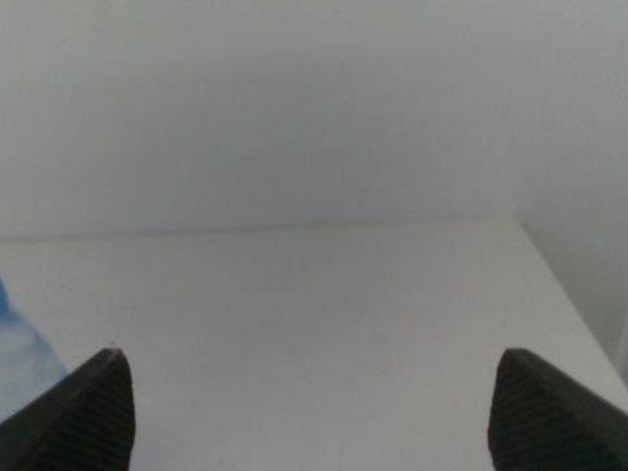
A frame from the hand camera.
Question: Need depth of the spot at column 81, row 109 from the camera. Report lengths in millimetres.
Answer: 591 mm, roughly.

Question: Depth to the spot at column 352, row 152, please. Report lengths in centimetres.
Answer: The camera is 62.4 cm from the spot at column 352, row 152.

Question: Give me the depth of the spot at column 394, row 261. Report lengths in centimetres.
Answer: I'd estimate 58.2 cm.

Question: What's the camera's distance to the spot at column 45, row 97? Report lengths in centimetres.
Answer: About 58.4 cm from the camera.

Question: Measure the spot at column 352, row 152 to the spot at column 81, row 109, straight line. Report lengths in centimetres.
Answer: It's about 28.2 cm.

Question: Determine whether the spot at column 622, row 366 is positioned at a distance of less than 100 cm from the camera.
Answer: yes

